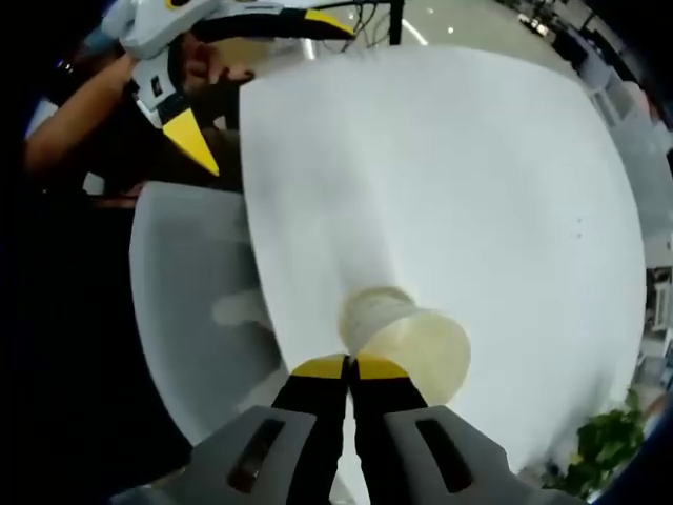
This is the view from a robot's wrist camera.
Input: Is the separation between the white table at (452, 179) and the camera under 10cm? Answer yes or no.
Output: no
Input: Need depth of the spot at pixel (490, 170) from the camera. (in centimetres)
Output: The range from the camera to the spot at pixel (490, 170) is 28.4cm.
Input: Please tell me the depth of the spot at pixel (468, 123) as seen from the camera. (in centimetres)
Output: The camera sees the spot at pixel (468, 123) at a depth of 29.2cm.
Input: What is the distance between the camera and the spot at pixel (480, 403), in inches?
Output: The distance between the lens and the spot at pixel (480, 403) is 10.2in.
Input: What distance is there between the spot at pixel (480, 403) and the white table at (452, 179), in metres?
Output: The segment joining the spot at pixel (480, 403) and the white table at (452, 179) has a length of 0.363m.
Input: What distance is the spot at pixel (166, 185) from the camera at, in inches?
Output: The spot at pixel (166, 185) lies at roughly 8.0in from the camera.
